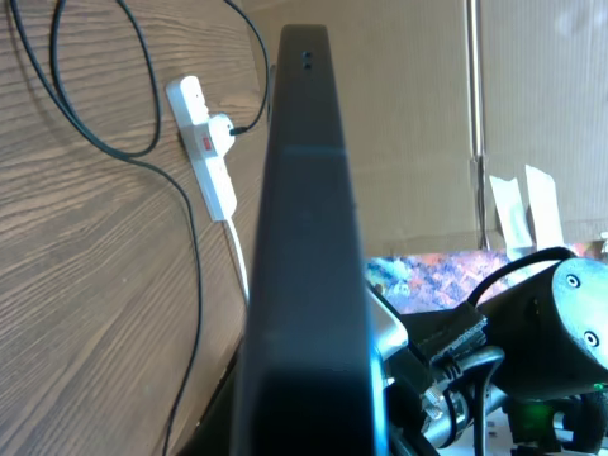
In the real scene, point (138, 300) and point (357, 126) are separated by 63.4 centimeters, point to point.
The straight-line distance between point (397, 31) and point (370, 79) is 10.0 centimeters.
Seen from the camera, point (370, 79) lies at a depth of 86.1 centimeters.
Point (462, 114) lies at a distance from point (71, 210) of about 76.3 centimeters.
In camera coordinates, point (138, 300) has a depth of 42.2 centimeters.
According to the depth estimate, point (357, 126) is 90.1 centimeters from the camera.
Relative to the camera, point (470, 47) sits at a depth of 80.9 centimeters.
